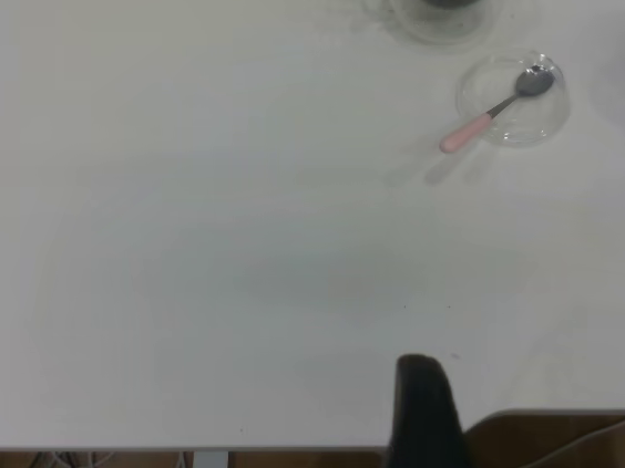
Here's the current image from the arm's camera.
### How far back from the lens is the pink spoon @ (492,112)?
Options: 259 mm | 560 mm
560 mm

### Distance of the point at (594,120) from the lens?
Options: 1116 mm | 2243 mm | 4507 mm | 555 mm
555 mm

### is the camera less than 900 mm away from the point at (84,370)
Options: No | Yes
Yes

